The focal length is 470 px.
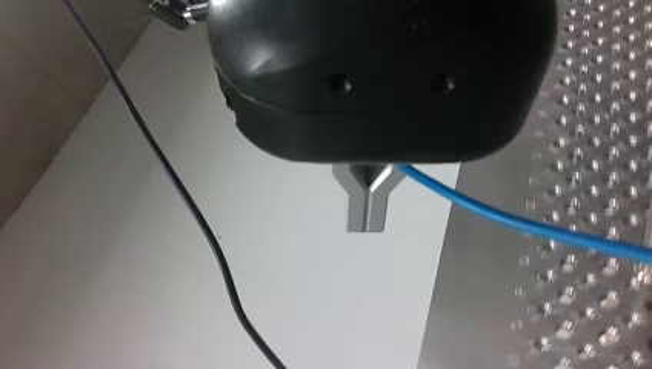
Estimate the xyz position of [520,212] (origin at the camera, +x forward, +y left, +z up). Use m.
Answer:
(0.294, -0.119, -0.009)

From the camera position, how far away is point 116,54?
7.924ft

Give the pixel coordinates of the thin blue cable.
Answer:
(522,223)

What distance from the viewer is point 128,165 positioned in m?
1.866

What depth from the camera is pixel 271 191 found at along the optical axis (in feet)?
4.684

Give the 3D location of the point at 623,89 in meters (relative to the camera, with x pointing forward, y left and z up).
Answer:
(0.316, -0.197, 0.074)

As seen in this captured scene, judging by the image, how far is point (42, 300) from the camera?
5.305 ft

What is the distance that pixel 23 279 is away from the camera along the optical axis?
1.740 meters

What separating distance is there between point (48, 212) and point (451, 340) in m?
2.071

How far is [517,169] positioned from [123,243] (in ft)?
5.016

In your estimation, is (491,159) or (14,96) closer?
(491,159)

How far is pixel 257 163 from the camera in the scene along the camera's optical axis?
5.032 feet

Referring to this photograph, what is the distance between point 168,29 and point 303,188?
5.294 ft

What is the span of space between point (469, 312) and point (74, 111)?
2.438 m

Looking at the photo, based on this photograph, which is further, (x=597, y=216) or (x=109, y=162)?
(x=109, y=162)

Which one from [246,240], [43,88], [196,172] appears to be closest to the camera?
[246,240]

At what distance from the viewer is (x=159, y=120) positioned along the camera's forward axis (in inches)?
77.56

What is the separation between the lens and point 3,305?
171.4 cm
